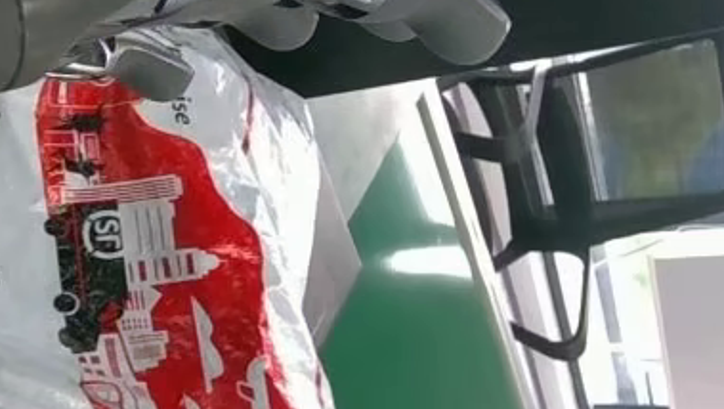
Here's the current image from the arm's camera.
Prompt: The point at (96, 327) is how far from the camera? Measure in millimetres. Number only.
Response: 220

Prompt: camera to the point at (203, 377) distance pls
Measure in millimetres. Number only.
Response: 224

Prompt: Find the distance between the point at (144, 350) and the camera. Measure in millimetres. Number only.
Response: 222

Prompt: Looking at this photo, what's the depth of the point at (186, 333)? Measure in millimetres. Number only.
Response: 226

Prompt: For this image, determine the depth of the point at (41, 270). Measure in millimetres. Number only.
Response: 219

Prompt: Give me the depth of the point at (157, 373). Measure in millimetres. Number only.
Response: 221

Prompt: Checking: how far is the point at (96, 327) from the point at (144, 350)? Measure in millimetres. Number only.
Response: 15

Prompt: How far do you reckon the point at (41, 270) is from the point at (186, 333)? Measure in millimetres. Number only.
Response: 43

